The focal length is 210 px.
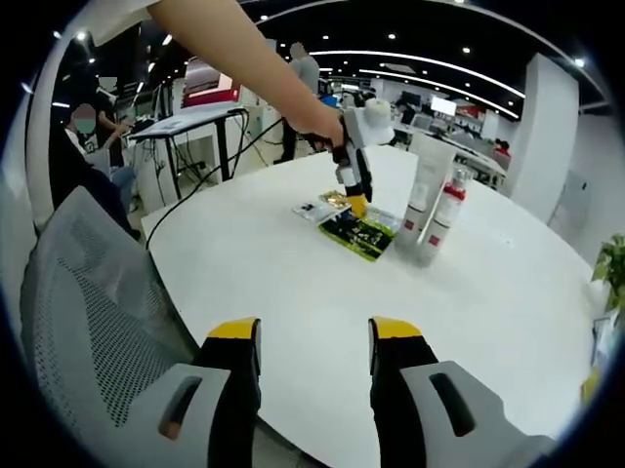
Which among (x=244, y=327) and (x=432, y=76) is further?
(x=432, y=76)

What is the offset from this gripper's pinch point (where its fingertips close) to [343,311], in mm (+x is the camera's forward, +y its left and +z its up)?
(111, -24, -45)

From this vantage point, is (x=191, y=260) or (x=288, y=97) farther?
(x=191, y=260)

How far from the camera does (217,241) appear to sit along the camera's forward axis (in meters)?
0.32

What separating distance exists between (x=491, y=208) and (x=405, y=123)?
10.200 ft

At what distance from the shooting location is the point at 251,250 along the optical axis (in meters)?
0.31

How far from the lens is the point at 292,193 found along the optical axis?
47.3 cm

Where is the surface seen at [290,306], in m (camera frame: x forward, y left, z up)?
(0.240, 0.029, -0.094)

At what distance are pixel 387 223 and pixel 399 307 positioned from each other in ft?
0.64

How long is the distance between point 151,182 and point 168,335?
163.3cm

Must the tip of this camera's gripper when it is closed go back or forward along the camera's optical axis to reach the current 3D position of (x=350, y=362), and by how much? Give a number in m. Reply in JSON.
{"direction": "forward", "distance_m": 0.058}

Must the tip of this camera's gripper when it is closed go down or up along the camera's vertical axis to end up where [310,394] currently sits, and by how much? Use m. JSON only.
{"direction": "down", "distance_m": 0.105}

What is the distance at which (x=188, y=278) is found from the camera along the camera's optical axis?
0.830ft

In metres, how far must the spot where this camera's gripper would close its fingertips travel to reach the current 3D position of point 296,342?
0.10

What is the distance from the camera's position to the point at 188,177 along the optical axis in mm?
2133

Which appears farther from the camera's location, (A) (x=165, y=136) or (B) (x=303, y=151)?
(B) (x=303, y=151)

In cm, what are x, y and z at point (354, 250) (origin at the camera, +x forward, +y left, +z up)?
(32.9, -6.5, -3.2)

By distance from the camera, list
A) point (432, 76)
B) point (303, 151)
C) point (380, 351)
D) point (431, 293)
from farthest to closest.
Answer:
point (432, 76) → point (303, 151) → point (431, 293) → point (380, 351)

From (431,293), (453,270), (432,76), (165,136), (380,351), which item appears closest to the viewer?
(380,351)

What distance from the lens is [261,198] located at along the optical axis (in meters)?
0.45

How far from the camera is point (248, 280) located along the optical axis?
0.27 m

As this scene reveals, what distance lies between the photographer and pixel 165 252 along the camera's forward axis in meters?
0.29

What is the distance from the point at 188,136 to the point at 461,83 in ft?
21.21

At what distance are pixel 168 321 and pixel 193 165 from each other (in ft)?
7.47

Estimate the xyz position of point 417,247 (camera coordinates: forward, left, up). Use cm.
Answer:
(30.8, -16.8, -2.8)

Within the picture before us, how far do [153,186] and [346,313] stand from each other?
5.733 ft

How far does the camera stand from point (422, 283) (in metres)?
0.28
